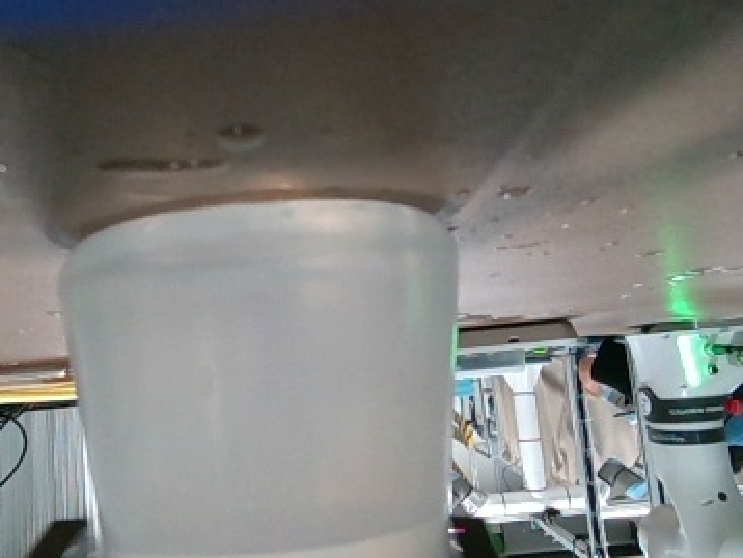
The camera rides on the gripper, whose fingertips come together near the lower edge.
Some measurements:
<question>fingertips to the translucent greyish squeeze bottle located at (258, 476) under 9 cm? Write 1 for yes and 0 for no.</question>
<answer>1</answer>
